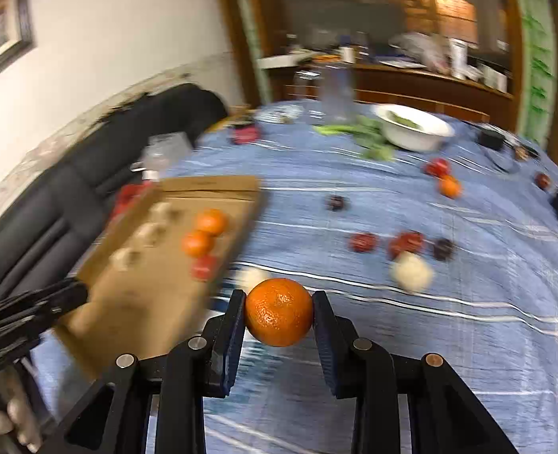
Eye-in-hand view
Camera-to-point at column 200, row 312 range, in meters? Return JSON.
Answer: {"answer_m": 0.214}
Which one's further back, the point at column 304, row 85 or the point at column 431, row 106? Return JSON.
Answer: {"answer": "point at column 431, row 106"}
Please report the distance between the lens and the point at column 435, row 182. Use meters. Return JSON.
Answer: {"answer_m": 0.305}
